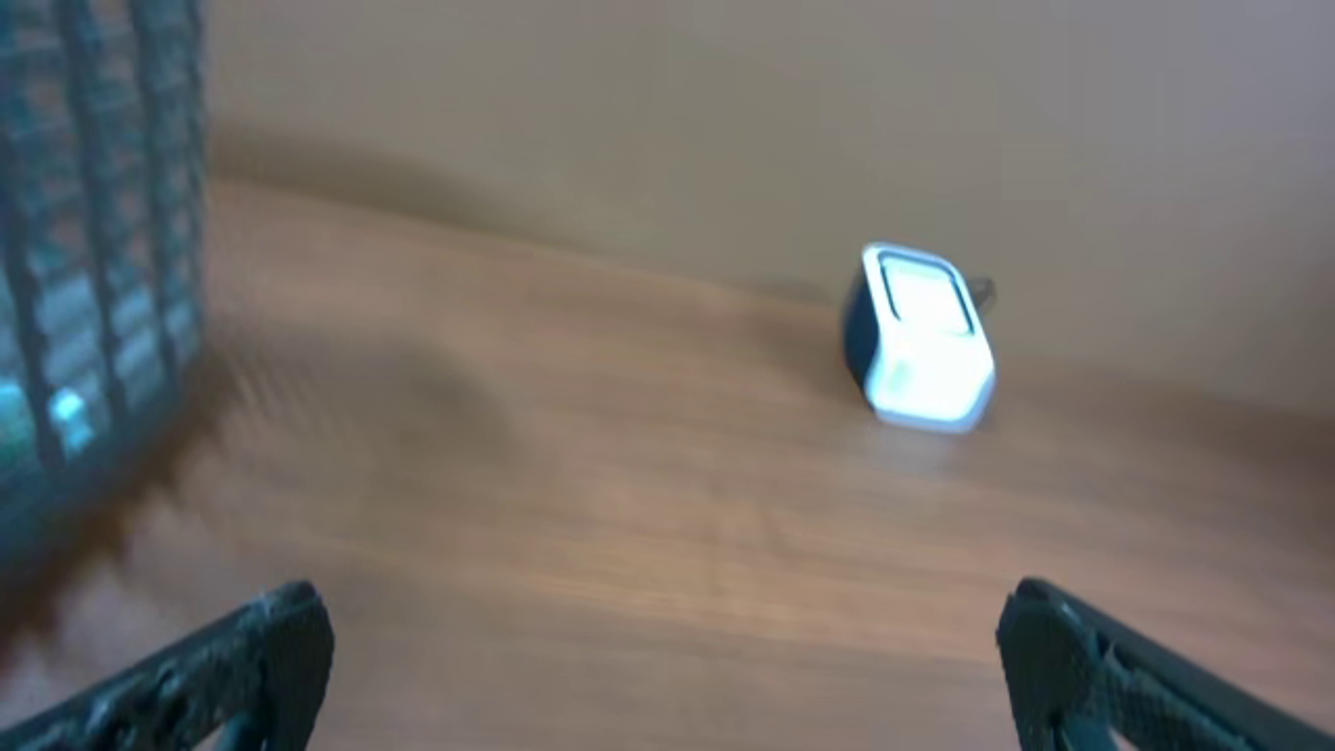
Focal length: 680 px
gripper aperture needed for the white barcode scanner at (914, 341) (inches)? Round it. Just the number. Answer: 4
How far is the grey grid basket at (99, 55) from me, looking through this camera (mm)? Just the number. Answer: 222
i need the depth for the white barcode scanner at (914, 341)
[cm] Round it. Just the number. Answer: 49
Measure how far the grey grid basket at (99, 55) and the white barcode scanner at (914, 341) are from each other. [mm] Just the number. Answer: 459
